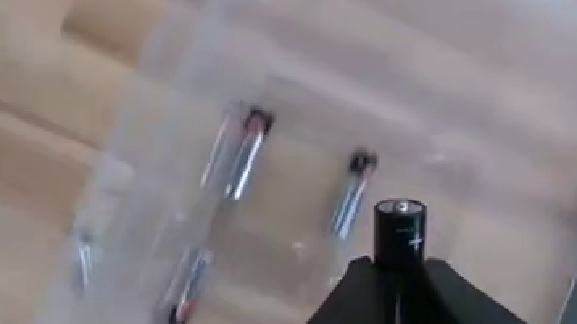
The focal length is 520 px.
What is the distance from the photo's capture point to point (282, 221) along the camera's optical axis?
0.989 feet

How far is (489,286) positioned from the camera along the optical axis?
30.8 cm

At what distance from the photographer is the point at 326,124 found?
0.304 meters

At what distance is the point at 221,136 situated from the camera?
0.301 m

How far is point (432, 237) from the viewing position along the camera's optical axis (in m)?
0.306

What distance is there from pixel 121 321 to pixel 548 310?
25.6cm

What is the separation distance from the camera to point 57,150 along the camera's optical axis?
0.968 feet

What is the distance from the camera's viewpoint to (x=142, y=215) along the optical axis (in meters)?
0.296

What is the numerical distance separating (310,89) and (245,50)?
42mm

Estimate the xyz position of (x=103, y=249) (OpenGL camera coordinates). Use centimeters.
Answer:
(-9.9, -4.8, -29.5)

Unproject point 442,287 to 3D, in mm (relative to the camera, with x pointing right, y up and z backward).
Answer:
(26, -21, -86)

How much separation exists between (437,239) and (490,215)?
0.037 m

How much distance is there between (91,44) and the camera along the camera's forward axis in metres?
0.298

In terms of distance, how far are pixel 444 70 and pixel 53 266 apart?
24.5 centimetres

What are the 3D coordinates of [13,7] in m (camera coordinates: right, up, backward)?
(-0.142, 0.080, -0.296)

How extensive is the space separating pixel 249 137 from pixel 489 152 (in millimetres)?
145

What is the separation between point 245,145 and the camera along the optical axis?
0.988 feet

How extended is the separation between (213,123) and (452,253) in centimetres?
16.0
